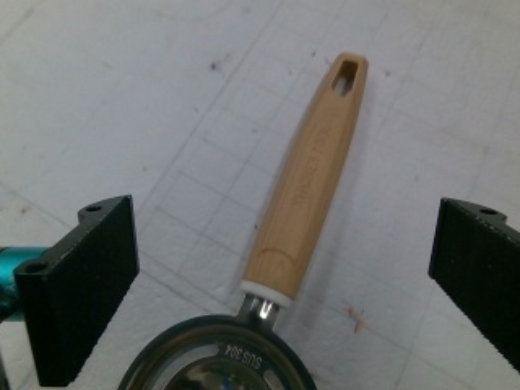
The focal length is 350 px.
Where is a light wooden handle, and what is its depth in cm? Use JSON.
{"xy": [311, 174], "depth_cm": 14.3}
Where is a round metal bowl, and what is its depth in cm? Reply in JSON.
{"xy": [218, 366], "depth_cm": 12.7}
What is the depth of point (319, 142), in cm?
14.9
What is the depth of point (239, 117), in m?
0.173
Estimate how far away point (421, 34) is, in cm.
18.7
